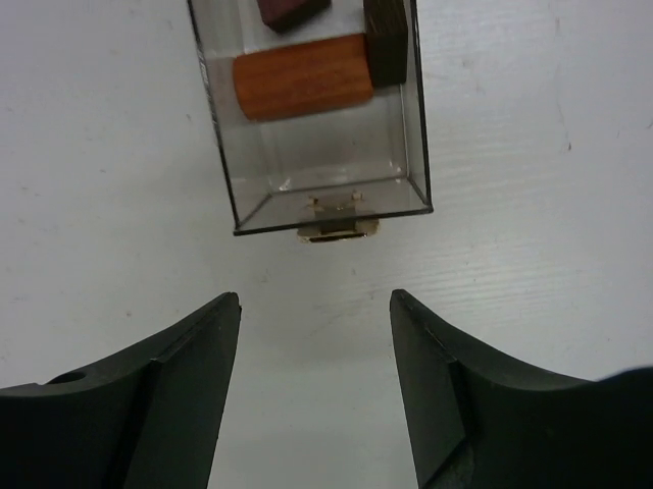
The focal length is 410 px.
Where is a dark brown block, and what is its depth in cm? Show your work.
Position in the image: (386, 41)
Endpoints: (366, 45), (407, 43)
Apparent span = √((407 − 366)² + (45 − 43)²) = 41 px
Physical span ≈ 1.7 cm
Distance = focal length × physical span / apparent span = 410 × 1.7 / 41 = 17.0 cm
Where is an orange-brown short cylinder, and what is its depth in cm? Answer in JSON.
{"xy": [301, 90], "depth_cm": 17.9}
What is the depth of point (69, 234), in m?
0.239
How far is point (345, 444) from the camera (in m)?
0.277
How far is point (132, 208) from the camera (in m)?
0.231
